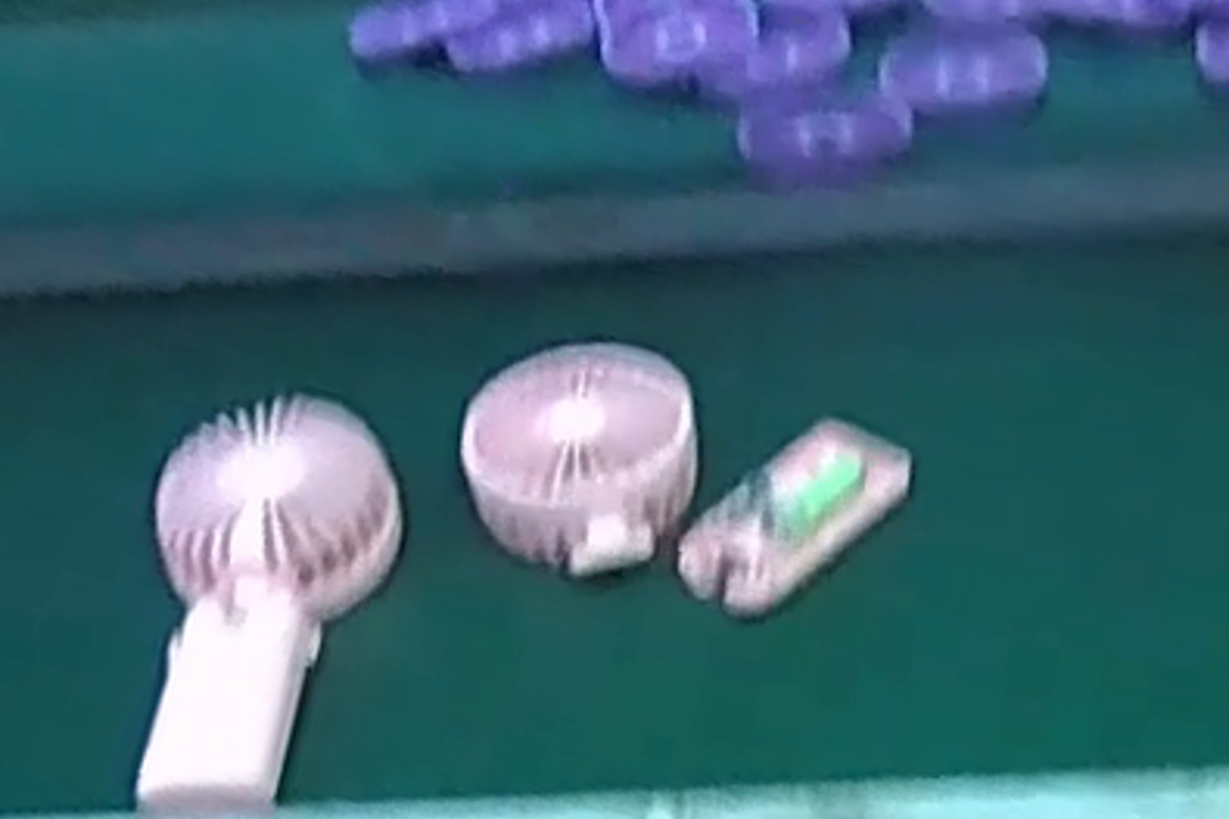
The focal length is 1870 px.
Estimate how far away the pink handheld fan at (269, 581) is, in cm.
68.3
